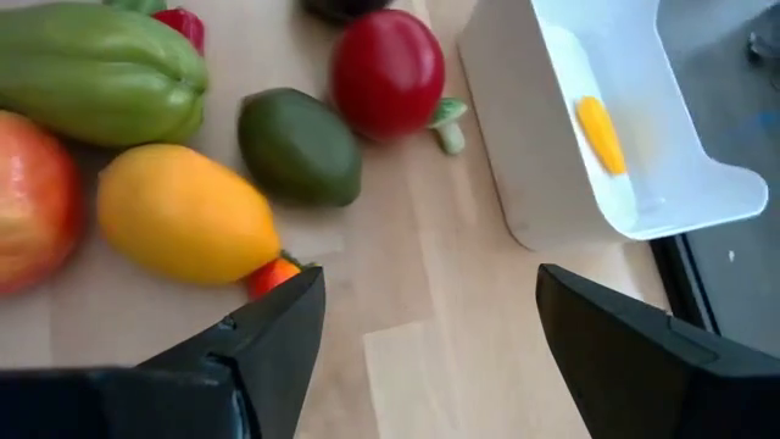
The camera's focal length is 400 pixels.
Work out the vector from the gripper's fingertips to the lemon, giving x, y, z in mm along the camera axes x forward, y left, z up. (50, 92, 19)
